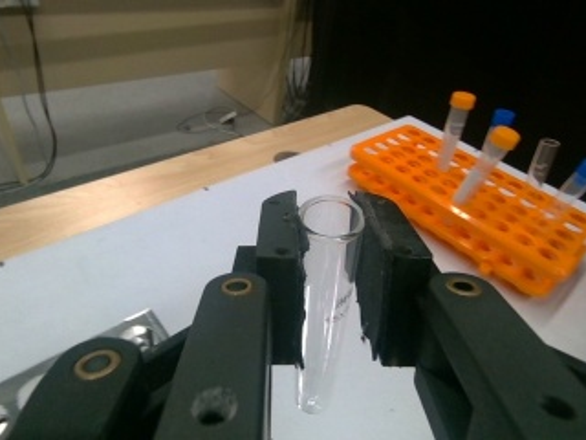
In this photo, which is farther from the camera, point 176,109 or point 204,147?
point 176,109

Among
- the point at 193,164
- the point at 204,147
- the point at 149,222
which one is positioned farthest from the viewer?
the point at 204,147

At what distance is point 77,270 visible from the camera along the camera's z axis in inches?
12.88

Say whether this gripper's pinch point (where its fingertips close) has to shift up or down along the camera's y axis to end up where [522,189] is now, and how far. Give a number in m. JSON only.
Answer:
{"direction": "up", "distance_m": 0.035}

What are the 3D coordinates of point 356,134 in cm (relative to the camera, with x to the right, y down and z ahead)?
(10.0, -13.4, 63.0)

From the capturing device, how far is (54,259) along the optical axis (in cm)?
33.3

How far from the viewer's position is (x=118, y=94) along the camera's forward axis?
2079 mm

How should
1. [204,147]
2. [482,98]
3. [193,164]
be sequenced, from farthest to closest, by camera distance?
[204,147], [482,98], [193,164]

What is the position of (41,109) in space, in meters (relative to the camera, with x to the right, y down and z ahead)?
(-1.021, -0.450, 1.582)

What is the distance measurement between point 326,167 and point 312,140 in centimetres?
10.9

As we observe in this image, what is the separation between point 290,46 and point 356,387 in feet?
5.805

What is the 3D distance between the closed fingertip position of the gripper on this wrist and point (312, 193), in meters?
0.348

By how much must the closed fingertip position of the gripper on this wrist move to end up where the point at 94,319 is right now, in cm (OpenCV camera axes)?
(-15.7, 7.3, 18.2)

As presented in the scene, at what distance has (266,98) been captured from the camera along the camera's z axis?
1.984 meters

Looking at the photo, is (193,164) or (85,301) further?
(193,164)

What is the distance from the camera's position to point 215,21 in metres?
1.564

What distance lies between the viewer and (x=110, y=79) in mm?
1443

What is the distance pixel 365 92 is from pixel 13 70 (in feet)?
3.848

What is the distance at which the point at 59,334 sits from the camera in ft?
0.920

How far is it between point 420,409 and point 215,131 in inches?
70.19

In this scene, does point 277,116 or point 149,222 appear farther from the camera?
point 277,116

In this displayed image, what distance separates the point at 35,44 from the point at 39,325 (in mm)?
1308

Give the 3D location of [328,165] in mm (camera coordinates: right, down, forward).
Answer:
(45, -69, 507)

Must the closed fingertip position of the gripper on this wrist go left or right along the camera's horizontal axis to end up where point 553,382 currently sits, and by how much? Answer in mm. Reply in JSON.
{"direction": "right", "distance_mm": 26}

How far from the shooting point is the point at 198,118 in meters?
1.993

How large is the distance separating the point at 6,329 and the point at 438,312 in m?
0.317

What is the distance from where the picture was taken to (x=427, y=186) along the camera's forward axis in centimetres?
41.1
